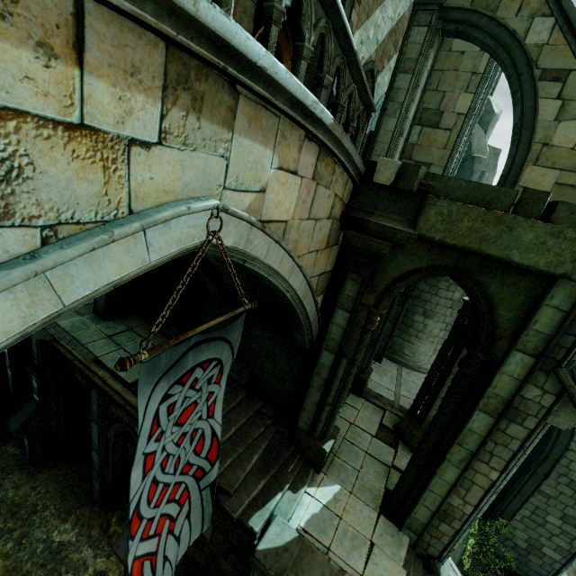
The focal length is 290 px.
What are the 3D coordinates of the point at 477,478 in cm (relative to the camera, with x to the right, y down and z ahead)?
(406, 408, 618)

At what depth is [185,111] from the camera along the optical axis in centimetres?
229

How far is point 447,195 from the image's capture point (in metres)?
5.31

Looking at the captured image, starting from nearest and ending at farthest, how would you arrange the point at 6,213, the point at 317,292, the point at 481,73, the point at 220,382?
the point at 6,213 < the point at 220,382 < the point at 317,292 < the point at 481,73

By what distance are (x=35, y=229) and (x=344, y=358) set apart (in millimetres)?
6448

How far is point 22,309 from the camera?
5.74ft

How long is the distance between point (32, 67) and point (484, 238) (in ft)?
19.7

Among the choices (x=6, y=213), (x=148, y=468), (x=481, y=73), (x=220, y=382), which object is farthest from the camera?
(x=481, y=73)

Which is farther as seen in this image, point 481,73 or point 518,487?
point 481,73

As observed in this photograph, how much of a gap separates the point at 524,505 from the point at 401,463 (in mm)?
4483

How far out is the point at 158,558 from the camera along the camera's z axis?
14.4 ft

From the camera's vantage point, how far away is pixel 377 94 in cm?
1664

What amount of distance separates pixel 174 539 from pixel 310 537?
3.55 meters

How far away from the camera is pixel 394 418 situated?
428 inches

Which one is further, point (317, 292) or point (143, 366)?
point (317, 292)

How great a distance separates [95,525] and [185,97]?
516 inches

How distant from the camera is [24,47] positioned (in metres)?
1.44

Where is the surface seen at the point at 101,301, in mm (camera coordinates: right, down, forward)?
(-6809, 509, 10500)

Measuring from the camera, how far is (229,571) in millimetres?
7309

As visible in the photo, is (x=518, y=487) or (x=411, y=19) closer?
(x=411, y=19)

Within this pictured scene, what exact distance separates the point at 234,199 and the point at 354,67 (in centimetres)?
339

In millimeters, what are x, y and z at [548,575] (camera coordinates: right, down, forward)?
(8616, 9509, 9523)

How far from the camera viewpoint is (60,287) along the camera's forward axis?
1.89 meters
